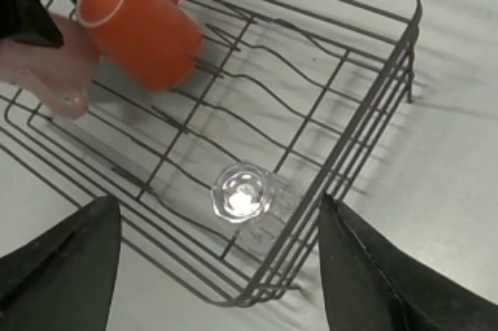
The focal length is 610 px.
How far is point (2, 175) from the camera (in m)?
0.682
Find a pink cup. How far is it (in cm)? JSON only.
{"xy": [59, 75], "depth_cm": 55.7}
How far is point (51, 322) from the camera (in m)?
0.096
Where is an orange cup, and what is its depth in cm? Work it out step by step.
Pixel: (138, 28)
Endpoints: (95, 44), (184, 12)
Size in the image = √((184 - 95)² + (44 - 12)²) = 95 px
Actual size ≈ 8.9 cm
Depth = focal length · actual size / size in the image = 610 · 8.9 / 95 = 57.1 cm
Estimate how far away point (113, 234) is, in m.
0.141
